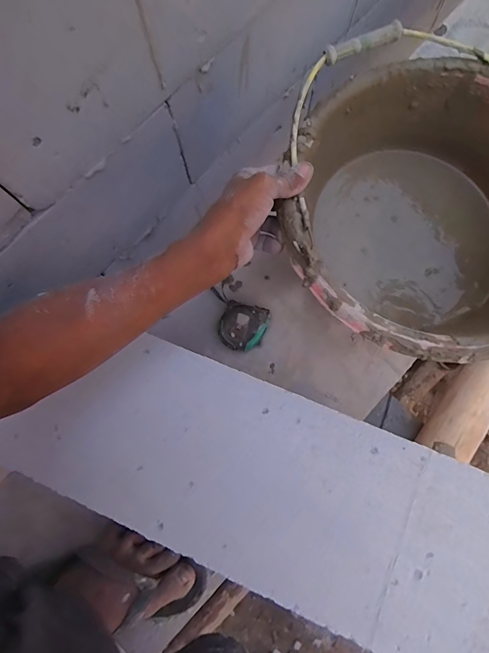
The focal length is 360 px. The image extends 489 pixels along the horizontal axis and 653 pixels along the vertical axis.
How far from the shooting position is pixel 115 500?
0.400 m

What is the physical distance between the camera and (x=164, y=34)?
41.1 centimetres

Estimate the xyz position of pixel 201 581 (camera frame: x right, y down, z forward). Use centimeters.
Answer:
(-5.3, 31.9, 45.6)

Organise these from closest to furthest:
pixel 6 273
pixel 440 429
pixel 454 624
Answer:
pixel 454 624
pixel 6 273
pixel 440 429

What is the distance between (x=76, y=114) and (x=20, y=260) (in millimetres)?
214

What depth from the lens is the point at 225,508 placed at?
0.388 meters

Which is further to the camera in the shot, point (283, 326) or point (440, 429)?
point (440, 429)

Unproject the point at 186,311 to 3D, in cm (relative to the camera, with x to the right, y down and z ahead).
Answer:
(-8.5, -2.2, 53.6)

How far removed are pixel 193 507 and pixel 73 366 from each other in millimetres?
206

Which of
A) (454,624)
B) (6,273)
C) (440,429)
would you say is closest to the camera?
(454,624)

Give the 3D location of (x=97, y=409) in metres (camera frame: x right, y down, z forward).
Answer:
(-0.170, 0.095, 0.420)

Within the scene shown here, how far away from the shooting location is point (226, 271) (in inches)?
12.82

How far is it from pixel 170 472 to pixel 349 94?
433 mm

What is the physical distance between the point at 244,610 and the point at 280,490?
2499mm

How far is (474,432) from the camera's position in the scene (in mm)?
562

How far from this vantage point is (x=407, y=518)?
365 millimetres

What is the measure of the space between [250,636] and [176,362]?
103.38 inches

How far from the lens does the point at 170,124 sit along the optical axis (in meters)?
0.527

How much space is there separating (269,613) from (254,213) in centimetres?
276.0

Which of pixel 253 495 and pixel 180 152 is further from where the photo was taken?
pixel 180 152

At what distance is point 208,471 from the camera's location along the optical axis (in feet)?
1.302

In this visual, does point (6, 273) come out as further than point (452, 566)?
Yes

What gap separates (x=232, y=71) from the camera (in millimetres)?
554
